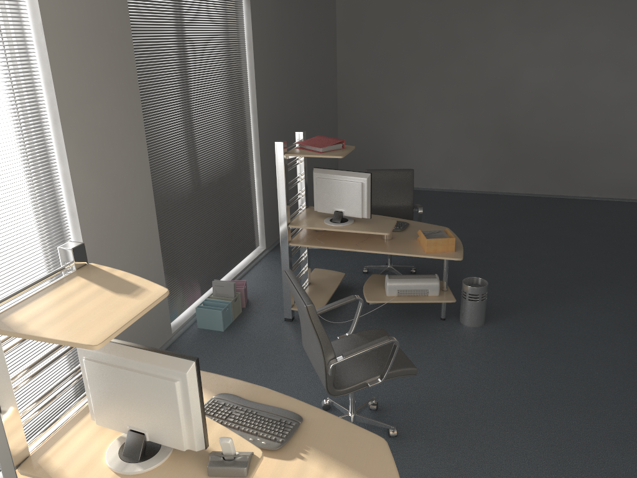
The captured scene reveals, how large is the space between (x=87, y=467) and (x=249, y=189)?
417 cm

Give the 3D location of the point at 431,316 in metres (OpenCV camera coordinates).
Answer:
(0.99, 0.68, 4.82)

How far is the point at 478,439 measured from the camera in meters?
3.36

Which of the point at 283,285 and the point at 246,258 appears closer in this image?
the point at 283,285

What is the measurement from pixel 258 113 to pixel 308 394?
3188 mm

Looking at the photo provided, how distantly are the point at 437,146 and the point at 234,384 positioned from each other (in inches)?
255

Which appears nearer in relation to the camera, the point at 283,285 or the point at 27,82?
the point at 27,82

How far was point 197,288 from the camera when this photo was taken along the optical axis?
5.04m

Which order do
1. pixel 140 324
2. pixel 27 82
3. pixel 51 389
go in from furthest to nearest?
pixel 140 324, pixel 27 82, pixel 51 389

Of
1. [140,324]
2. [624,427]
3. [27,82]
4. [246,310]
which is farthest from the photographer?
[246,310]

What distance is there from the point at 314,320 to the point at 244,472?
1.04 meters

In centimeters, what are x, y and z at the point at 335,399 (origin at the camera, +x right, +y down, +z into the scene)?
(12, 109, 376)

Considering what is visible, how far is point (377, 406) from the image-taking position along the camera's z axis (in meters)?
3.62

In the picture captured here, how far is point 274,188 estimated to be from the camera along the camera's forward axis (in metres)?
6.45

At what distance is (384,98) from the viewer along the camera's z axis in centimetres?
841

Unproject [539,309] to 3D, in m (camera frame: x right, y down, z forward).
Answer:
(1.96, 0.63, 4.89)

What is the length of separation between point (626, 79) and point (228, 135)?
18.0ft

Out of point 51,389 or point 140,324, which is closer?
point 51,389

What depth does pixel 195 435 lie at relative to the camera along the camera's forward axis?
195 cm

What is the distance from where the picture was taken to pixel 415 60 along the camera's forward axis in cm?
810

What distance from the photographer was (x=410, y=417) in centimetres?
356

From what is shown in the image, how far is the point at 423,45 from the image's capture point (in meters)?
7.99

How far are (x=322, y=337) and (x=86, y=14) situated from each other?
94.2 inches
